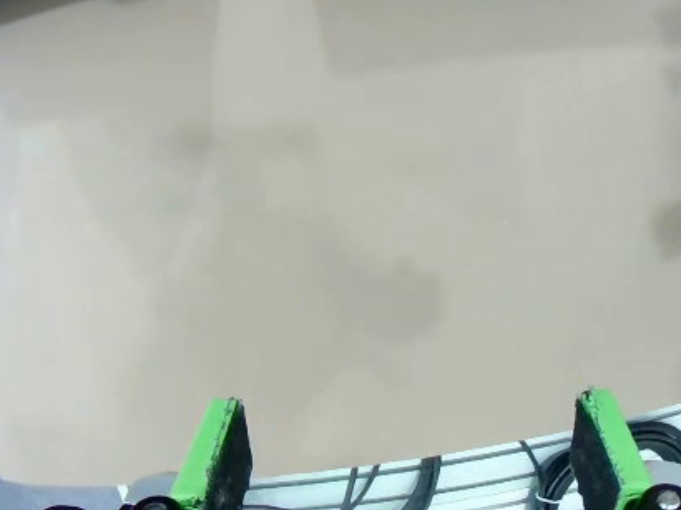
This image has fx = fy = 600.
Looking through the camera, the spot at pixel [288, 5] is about 0.318 meters away.
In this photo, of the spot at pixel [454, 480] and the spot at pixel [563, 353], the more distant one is the spot at pixel [454, 480].
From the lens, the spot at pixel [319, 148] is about 0.332 meters away.
